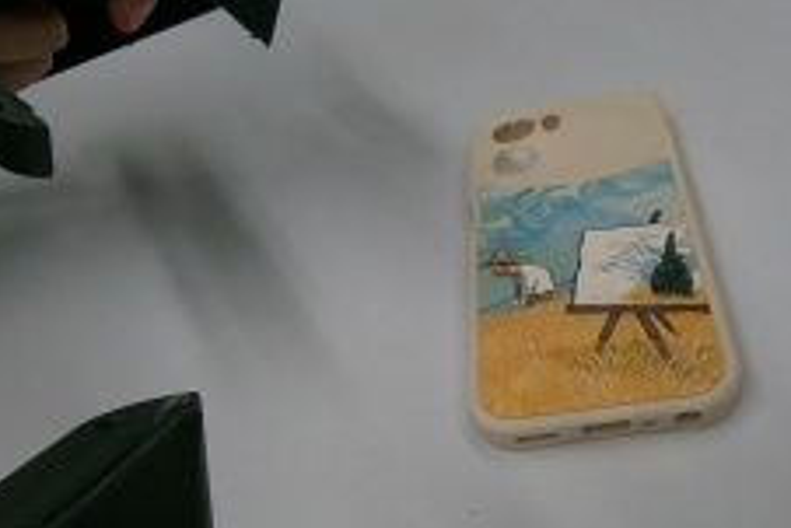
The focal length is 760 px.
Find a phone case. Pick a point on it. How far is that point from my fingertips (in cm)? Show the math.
Where the fingertips would meet: pixel (562, 404), depth ≈ 11.2 cm
Phone case: pixel (600, 333), depth ≈ 23.3 cm
Forward = object depth − fingertip depth = 23.3 − 11.2 = 12.1 cm
Right of the fingertips ≈ 2.1 cm
Down from the fingertips ≈ -1.4 cm
Distance = √(forward² + right² + down²) = √(12.1² + 2.1² + (-1.4)²) = 12.4 cm
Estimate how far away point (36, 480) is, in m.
0.070
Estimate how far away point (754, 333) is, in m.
0.235
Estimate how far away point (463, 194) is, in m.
0.310
